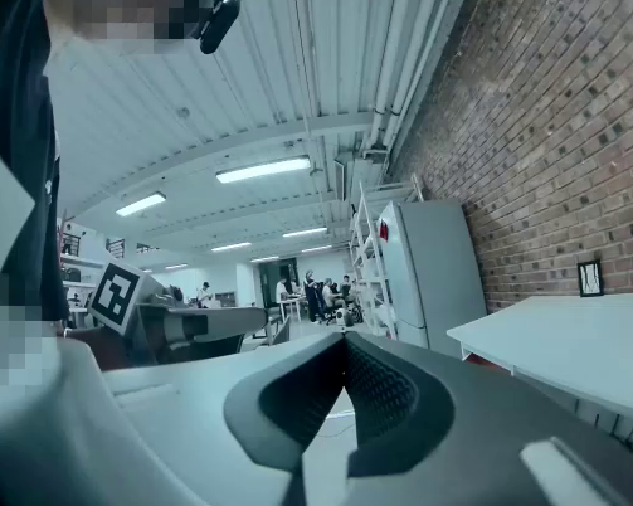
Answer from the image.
Distance of the surface at (x=419, y=236) relative to the surface at (x=240, y=230), in feet? No need to be exact. Leave out the unit. 14
What's the distance to the surface at (x=203, y=269) from the camera position, in feet? No need to be exact. Leave out the unit. 15
Give the depth of the surface at (x=240, y=230) relative to the camera. Give it in feet. No need to be exact. Leave out the unit. 15
For this photo, is the surface at (x=324, y=129) or the surface at (x=448, y=76) closer to the camera? surface at (x=448, y=76)
